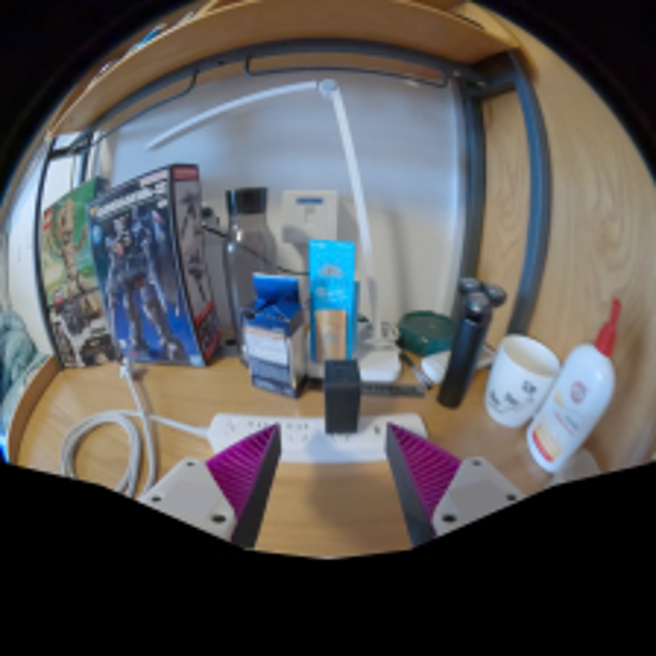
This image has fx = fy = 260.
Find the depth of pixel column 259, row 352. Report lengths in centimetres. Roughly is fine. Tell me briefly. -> Around 30 cm.
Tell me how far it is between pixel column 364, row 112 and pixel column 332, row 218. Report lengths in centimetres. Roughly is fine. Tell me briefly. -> approx 23 cm
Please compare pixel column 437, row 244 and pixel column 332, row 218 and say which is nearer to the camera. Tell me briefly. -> It's pixel column 332, row 218.
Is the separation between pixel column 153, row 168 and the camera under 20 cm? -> nope
